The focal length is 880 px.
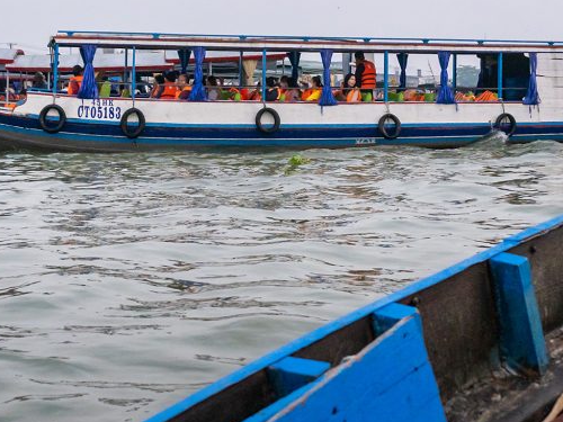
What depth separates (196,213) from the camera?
980 cm

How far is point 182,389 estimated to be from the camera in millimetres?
4279

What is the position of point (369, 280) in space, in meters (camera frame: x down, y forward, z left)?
(0.50, 6.36, -0.64)

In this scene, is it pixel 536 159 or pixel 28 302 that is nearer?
pixel 28 302

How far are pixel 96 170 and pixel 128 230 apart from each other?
241 inches

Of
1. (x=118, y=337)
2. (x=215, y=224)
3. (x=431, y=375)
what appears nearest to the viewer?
(x=431, y=375)

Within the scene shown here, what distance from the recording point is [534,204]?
1009 centimetres

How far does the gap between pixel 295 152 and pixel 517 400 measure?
1487cm

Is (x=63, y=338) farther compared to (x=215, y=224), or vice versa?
(x=215, y=224)

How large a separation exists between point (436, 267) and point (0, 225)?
478 cm

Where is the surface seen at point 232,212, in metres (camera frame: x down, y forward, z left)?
(0.01, 9.88, 0.54)

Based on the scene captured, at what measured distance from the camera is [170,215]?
968cm

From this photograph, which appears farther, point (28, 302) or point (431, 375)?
point (28, 302)

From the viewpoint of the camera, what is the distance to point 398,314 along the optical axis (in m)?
2.20

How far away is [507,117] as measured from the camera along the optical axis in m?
18.7

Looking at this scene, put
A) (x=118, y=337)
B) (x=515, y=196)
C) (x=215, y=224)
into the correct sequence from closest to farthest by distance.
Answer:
(x=118, y=337) < (x=215, y=224) < (x=515, y=196)

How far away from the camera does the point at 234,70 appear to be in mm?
22565

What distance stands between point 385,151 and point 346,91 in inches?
65.2

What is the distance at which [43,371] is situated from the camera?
462cm

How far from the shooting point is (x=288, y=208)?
10.1 meters

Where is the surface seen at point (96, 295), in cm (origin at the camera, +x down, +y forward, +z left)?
(58, 617, 127)

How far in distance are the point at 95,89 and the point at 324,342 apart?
15.8 meters

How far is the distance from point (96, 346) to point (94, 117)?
1255 cm
